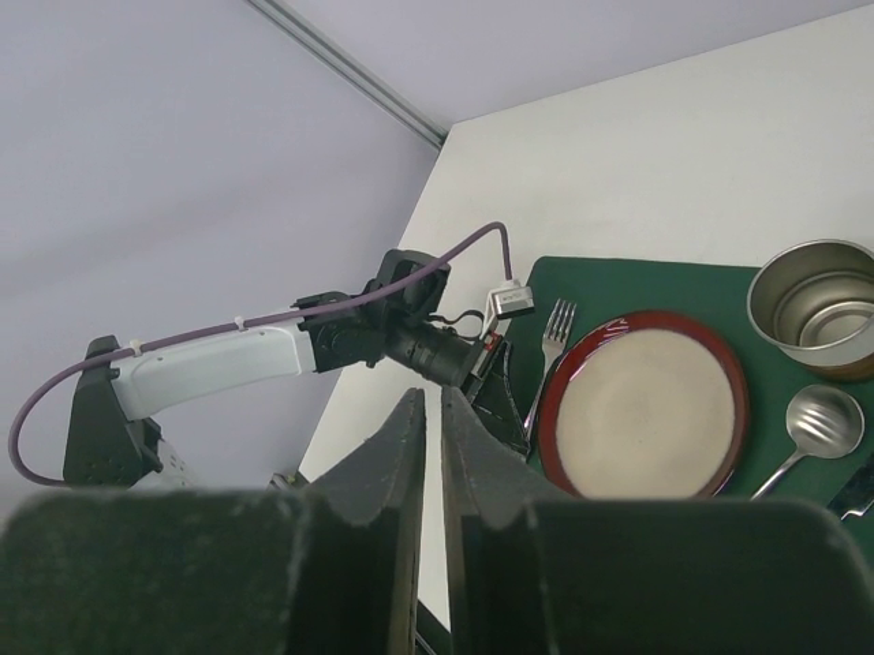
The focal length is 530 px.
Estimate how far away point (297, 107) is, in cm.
91.1
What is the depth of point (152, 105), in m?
0.794
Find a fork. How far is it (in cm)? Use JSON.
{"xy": [560, 324], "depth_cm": 59.6}
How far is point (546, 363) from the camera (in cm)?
58.9
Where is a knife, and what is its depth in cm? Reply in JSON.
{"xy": [854, 498], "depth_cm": 34.5}
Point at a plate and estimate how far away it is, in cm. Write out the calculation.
Position in the image: (645, 419)
Opposite edges: (542, 405), (747, 405)
Apparent size = 747 - 542 = 205 px
True size: about 19.3 cm
Distance from the camera = focal length * true size / apparent size = 530 * 19.3 / 205 = 49.9 cm
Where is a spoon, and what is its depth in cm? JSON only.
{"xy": [824, 416], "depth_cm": 35.6}
